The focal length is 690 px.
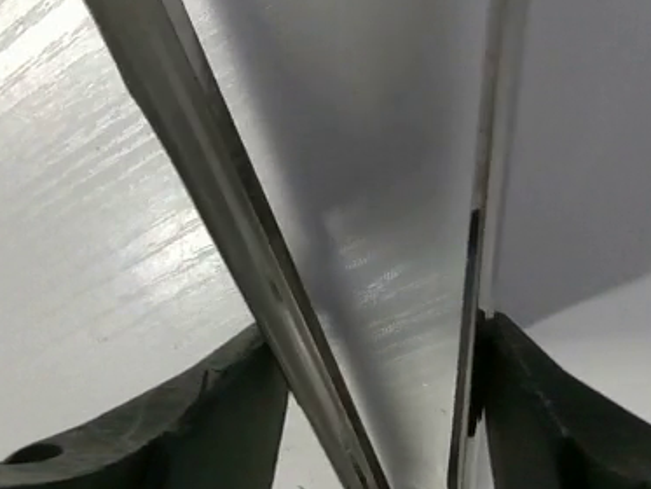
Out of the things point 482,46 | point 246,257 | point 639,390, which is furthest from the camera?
point 639,390

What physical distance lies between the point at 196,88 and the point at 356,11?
2.9 cm

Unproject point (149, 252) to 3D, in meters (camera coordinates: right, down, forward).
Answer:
(-0.035, 0.002, 0.143)

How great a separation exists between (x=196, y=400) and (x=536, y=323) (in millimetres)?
79

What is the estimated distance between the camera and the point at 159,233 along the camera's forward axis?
14.0cm

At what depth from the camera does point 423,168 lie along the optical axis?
125 mm

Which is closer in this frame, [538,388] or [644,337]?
[538,388]

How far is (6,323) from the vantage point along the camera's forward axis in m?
0.16

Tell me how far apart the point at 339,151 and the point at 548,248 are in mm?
46

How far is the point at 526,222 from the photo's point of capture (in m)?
0.13

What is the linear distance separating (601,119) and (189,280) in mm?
87

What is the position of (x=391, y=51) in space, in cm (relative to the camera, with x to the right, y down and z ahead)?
(1.1, -3.2, 11.2)

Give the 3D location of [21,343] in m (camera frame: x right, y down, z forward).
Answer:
(-0.067, 0.022, 0.162)

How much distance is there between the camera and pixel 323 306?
14.7 cm

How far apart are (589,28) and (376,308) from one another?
0.07m

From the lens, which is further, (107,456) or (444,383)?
(444,383)

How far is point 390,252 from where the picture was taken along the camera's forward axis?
0.448 feet

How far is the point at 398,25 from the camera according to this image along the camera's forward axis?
10.9cm

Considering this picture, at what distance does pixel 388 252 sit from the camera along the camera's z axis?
13.7 cm

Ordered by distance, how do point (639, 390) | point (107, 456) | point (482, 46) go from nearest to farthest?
point (107, 456) < point (482, 46) < point (639, 390)

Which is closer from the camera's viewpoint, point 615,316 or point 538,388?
point 538,388

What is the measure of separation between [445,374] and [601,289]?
0.133ft

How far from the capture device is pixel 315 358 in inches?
5.80
